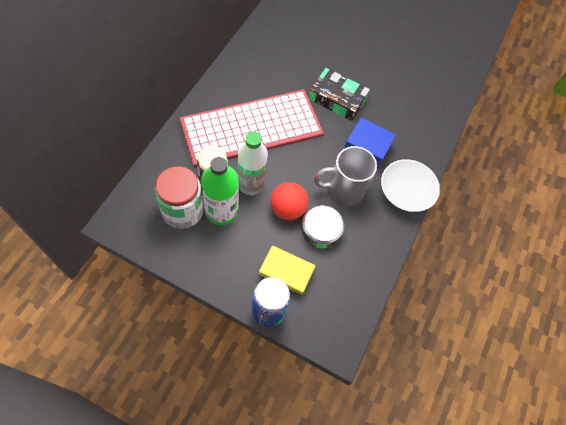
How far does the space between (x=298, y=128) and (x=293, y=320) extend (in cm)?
42.8

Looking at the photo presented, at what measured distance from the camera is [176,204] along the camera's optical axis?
3.045 feet

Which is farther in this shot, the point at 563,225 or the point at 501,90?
the point at 501,90

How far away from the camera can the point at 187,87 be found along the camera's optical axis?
5.624 ft

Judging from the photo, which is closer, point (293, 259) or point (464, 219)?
point (293, 259)

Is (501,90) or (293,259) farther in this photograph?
(501,90)

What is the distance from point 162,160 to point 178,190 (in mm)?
185

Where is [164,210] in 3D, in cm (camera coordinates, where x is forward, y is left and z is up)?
(95.6, 22.6, 0.4)

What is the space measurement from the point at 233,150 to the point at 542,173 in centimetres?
136.3

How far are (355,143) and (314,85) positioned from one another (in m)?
0.18

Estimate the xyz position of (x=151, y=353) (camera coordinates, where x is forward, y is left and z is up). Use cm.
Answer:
(152.0, 39.9, -42.7)

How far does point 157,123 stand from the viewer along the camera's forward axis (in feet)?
5.37

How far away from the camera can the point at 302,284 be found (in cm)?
96.6

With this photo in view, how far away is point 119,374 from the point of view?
1487 mm

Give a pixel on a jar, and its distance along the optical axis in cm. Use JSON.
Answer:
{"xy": [270, 301], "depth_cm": 85.4}

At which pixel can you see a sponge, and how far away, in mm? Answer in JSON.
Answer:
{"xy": [287, 269], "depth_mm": 977}

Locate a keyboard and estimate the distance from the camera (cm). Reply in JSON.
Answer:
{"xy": [256, 115], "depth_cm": 114.2}

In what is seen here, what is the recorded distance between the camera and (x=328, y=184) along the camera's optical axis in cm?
106.2

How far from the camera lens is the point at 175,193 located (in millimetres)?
930

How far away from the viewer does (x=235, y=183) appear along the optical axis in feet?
3.04

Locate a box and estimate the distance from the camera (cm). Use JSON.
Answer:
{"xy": [338, 94], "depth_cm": 116.0}
